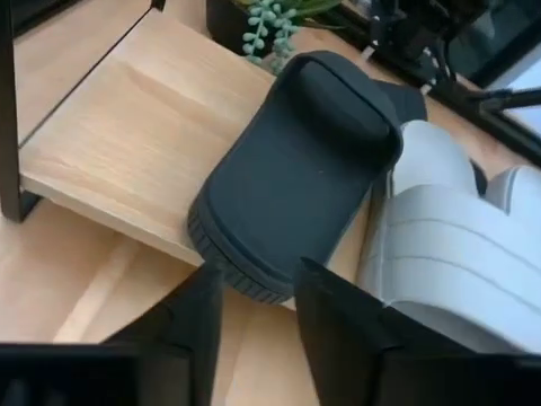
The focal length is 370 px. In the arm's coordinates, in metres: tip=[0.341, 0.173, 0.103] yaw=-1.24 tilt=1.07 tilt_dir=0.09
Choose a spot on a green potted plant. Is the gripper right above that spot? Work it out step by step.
Green potted plant: pixel (254, 26)
Spot straight below the gripper: (151, 367)
Gap right in the image ~ 0.048 m
Gap up in the image ~ 0.301 m
Image right, in the arm's axes = (cos(yaw), sin(yaw)) = (cos(-1.24), sin(-1.24)) = (0.325, -0.946)
Image up, in the arm's axes = (-sin(yaw), cos(yaw)) = (0.946, 0.325)
Move = gap right * image right + gap up * image up = 0.048 * (0.325, -0.946) + 0.301 * (0.946, 0.325) = (0.300, 0.052) m
New position = tip + move = (0.341, 0.173) + (0.300, 0.052) = (0.641, 0.225) m
Distance to move = sqrt(0.300**2 + 0.052**2) = 0.304 m
Lined up (within 0.02 m)? 0.304 >= 0.02, so no
